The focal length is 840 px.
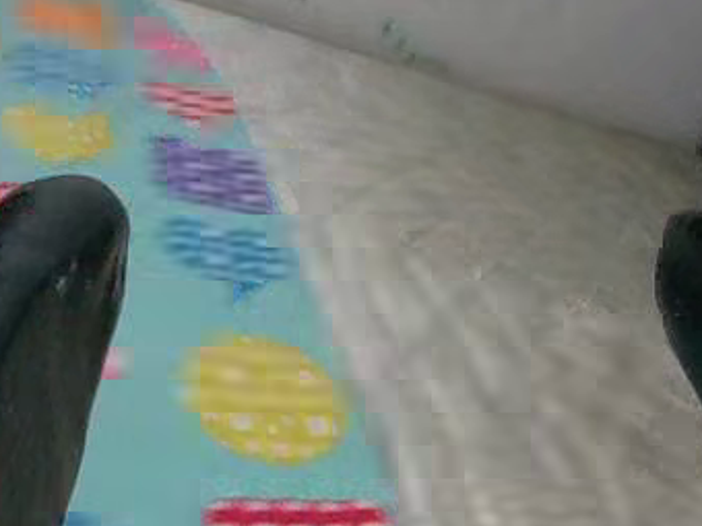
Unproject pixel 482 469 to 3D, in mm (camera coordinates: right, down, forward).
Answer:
(109, 171, 721)

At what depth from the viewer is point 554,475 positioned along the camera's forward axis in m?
0.753

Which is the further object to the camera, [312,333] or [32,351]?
[312,333]

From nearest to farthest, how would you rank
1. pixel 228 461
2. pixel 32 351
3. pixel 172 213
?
pixel 32 351 → pixel 228 461 → pixel 172 213

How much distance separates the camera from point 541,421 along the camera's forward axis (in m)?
0.813

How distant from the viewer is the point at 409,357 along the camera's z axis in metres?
0.809

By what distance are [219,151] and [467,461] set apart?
0.483m

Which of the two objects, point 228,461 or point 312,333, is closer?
point 228,461

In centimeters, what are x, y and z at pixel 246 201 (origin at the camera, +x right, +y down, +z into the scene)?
(-11.6, -6.9, 92.9)

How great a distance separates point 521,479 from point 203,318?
30.2 cm

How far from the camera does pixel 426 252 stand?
39.62 inches

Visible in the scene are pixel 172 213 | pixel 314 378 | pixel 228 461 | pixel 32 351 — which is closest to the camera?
pixel 32 351

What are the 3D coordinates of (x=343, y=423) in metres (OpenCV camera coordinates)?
(-0.006, 0.129, 0.695)

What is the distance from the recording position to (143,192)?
85.5 cm

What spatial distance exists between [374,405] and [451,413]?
7.7 centimetres

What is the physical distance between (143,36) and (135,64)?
10.3cm

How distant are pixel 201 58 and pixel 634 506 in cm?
83.0

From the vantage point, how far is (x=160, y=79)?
3.586 ft

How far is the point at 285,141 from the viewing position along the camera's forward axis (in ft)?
3.631

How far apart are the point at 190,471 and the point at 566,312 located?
0.571m

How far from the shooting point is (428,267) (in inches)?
38.52

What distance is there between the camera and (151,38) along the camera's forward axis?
1.192 meters

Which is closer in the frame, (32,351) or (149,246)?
(32,351)
